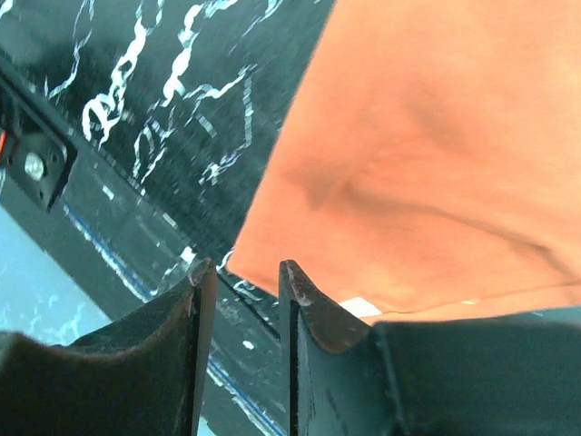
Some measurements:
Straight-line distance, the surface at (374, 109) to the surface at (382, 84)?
0.012 m
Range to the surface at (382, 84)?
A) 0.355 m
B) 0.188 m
B) 0.188 m
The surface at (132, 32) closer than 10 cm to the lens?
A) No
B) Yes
A) No
